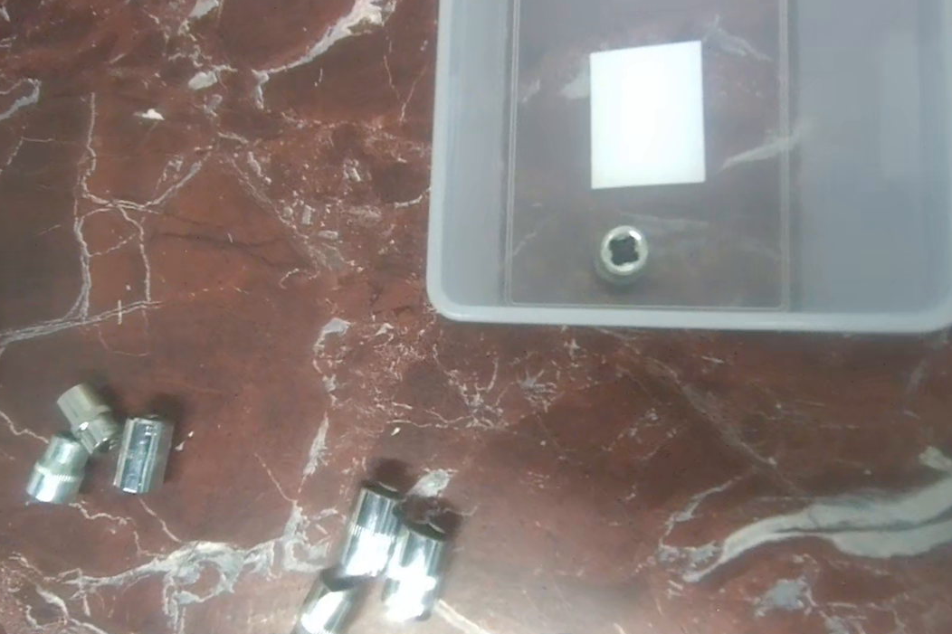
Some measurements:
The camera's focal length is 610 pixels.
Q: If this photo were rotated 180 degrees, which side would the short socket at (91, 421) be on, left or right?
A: right
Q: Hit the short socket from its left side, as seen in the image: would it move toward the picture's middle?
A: yes
